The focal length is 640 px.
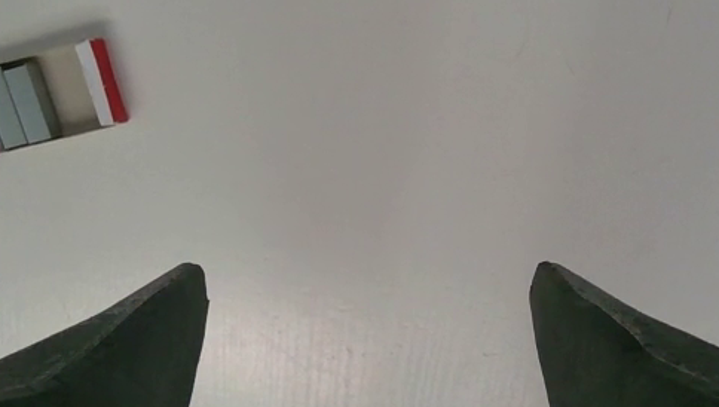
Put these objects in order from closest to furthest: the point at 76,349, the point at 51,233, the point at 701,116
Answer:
1. the point at 76,349
2. the point at 701,116
3. the point at 51,233

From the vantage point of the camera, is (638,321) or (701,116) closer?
(638,321)

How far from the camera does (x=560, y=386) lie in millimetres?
125

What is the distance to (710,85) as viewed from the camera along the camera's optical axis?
0.246 metres

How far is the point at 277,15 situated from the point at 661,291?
0.661ft

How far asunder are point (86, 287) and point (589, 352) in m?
0.270

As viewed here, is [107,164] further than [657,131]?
Yes

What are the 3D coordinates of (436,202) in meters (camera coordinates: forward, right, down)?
(0.276, 0.033, 0.000)

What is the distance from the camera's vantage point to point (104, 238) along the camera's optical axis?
30.6 centimetres

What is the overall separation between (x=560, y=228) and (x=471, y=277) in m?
0.044

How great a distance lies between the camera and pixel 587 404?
11.1cm

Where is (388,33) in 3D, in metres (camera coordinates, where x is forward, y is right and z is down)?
(0.260, 0.012, -0.069)

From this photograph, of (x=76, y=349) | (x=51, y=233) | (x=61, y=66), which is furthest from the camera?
(x=51, y=233)

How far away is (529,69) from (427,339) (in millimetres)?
129

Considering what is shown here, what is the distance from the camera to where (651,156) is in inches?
10.12

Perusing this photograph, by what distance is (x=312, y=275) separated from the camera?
0.966 ft

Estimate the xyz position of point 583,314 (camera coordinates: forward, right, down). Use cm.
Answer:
(11.3, 4.0, 2.0)

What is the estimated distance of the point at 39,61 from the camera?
287mm

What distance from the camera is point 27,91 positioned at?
11.15 inches

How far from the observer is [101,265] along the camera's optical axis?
31.1 cm

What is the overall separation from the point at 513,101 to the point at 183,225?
0.158 m

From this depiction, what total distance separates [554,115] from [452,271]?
3.16 inches

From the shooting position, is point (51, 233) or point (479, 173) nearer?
point (479, 173)
